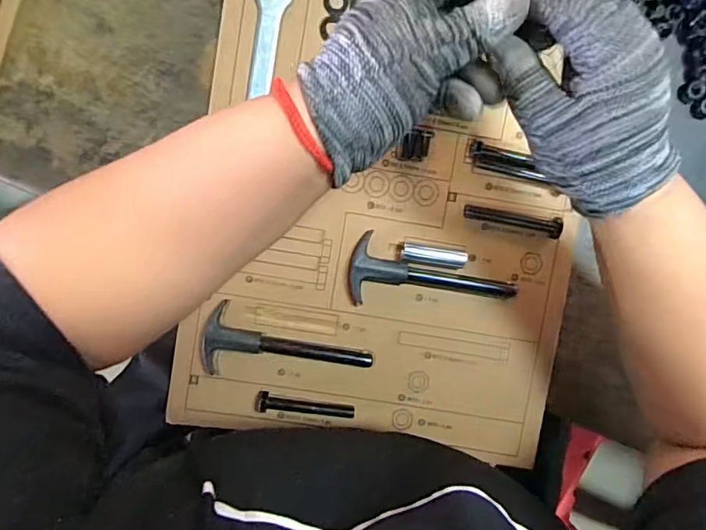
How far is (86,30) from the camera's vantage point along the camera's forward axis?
386mm

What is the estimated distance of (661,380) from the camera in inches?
12.34

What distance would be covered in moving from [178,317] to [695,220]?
290mm

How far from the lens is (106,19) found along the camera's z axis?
38.6 centimetres

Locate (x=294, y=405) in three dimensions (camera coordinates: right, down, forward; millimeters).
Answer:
(-46, 111, 403)

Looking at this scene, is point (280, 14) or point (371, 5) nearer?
point (371, 5)

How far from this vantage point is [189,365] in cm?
40.2

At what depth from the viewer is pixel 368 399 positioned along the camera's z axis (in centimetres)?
41.3

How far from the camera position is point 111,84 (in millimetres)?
388

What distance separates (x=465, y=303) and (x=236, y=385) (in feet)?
0.64

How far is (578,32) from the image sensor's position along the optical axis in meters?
0.23

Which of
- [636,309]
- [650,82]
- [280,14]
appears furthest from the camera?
[280,14]

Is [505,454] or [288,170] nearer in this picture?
[288,170]

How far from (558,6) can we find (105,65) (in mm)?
323

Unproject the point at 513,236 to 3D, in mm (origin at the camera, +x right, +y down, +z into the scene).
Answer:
(130, -23, 411)

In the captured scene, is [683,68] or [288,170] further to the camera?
[683,68]

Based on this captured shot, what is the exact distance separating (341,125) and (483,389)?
10.51 inches

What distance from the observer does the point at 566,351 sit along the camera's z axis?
0.43m

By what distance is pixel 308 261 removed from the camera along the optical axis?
1.329 ft

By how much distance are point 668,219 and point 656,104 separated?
0.211 ft

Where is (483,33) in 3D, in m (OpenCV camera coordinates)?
(0.062, -0.110, 0.243)

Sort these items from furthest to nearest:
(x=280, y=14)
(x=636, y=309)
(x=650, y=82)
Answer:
(x=280, y=14) > (x=636, y=309) > (x=650, y=82)

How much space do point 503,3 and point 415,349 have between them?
260 millimetres
